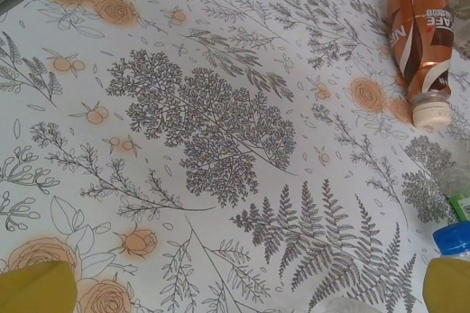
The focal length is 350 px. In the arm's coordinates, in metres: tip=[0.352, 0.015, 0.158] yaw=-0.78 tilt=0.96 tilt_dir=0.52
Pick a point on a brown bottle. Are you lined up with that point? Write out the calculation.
Brown bottle: pixel (418, 11)
Where the gripper would land, going straight down: (165, 301)
Error right in the image ≈ 0.213 m
Error up in the image ≈ 0.257 m
Image right, in the arm's axes = (cos(yaw), sin(yaw)) = (cos(-0.78), sin(-0.78)) = (0.711, -0.703)
Image up, in the arm's axes = (-sin(yaw), cos(yaw)) = (0.703, 0.711)
Move = error right × image right + error up × image up = 0.213 × (0.711, -0.703) + 0.257 × (0.703, 0.711) = (0.332, 0.033) m
New position = tip + move = (0.352, 0.015) + (0.332, 0.033) = (0.684, 0.048) m
Length of the move = √(0.332² + 0.033²) = 0.334 m
Lined up (within 0.02 m)? 0.334 ≥ 0.02, so no
